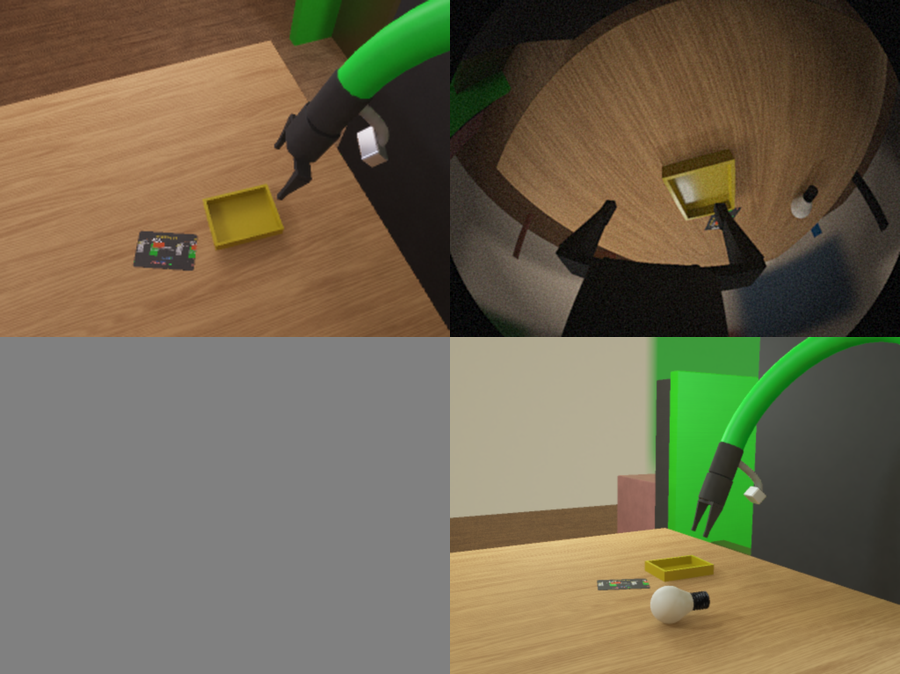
Input: Could you estimate how far the tray at (x=701, y=183) is from the camera, in meters? Just the number.
Output: 0.186
Input: Distance from camera to the bulb at (x=804, y=202): does it exceed 0.1 m?
Output: Yes
Input: Can you tell me whether the point at (x=669, y=0) or the point at (x=553, y=115) is closer to the camera?
Output: point at (x=553, y=115)
